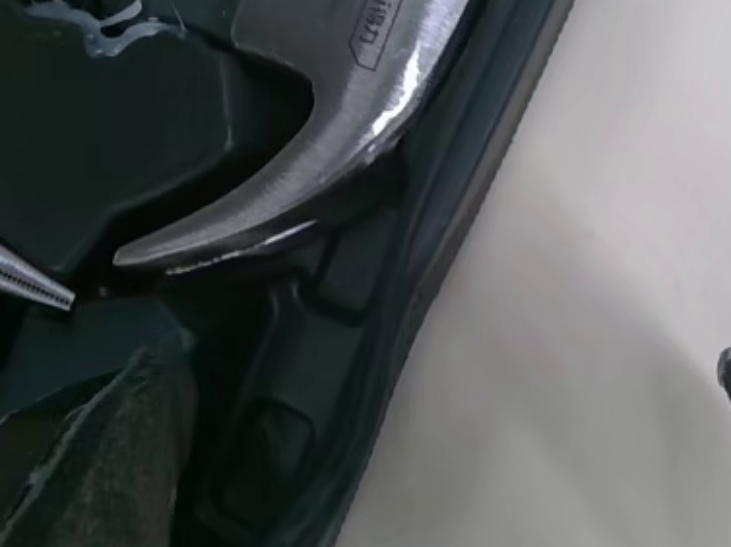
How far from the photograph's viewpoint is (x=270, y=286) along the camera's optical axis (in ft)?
0.42

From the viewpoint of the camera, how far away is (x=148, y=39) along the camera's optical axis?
0.13 m

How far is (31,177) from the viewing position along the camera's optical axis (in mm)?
135

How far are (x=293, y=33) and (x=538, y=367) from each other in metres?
0.07

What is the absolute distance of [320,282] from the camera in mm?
122

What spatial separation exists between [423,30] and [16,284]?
82 mm

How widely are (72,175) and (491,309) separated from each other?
0.07m

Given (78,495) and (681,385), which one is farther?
(681,385)

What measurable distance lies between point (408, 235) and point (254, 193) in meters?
0.03

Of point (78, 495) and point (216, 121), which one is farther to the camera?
point (216, 121)

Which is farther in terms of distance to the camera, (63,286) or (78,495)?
(63,286)

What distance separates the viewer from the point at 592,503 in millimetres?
120

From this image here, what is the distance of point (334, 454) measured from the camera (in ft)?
0.37

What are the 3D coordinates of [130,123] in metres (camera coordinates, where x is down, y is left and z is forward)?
(-0.025, 0.039, 0.130)

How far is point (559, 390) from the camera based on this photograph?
12.4cm

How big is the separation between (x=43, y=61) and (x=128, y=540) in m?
0.10

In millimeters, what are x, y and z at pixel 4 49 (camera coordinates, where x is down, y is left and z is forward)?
(-40, 65, 142)

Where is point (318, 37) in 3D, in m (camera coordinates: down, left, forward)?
(-0.036, 0.007, 0.119)

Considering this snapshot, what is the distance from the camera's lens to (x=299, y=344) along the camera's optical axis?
0.397 ft

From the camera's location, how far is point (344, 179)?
0.12 metres
